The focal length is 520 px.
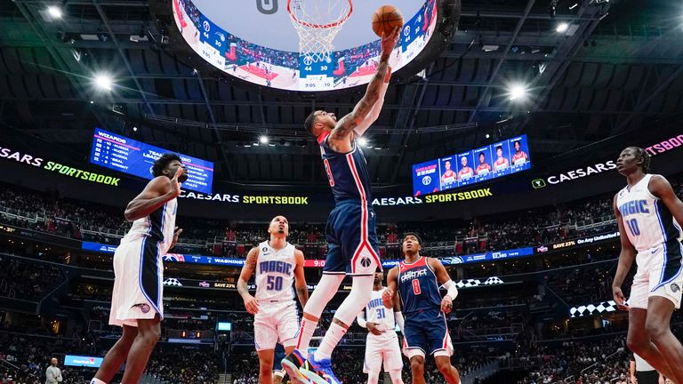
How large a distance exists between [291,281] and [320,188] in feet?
96.3

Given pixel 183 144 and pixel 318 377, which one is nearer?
pixel 318 377

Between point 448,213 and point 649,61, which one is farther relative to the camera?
point 448,213

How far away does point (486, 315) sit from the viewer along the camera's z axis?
32.7 meters

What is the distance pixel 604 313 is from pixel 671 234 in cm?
2482

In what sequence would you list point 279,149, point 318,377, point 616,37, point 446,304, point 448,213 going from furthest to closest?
point 448,213
point 279,149
point 616,37
point 446,304
point 318,377

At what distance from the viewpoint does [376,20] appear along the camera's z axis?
5023mm

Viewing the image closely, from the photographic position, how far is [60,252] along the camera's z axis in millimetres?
32562

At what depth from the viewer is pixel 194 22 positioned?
17.7 metres

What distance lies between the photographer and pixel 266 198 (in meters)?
35.1

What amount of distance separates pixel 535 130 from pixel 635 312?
2679 centimetres

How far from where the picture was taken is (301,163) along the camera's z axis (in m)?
35.3

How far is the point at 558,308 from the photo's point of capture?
28.9 meters

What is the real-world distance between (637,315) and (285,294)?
434cm

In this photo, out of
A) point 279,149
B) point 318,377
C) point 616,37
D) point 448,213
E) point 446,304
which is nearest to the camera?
point 318,377

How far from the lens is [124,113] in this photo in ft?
92.3

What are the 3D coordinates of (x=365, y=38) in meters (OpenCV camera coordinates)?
(0.94, -5.87, 19.88)

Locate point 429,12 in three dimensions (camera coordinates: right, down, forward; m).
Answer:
(2.84, -5.82, 16.88)

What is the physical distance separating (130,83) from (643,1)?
22866 millimetres

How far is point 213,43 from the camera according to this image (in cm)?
1877

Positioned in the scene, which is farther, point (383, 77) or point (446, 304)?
point (446, 304)

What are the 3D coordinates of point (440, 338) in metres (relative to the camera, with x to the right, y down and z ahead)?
(1.38, 2.04, 7.24)

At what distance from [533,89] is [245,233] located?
2125cm
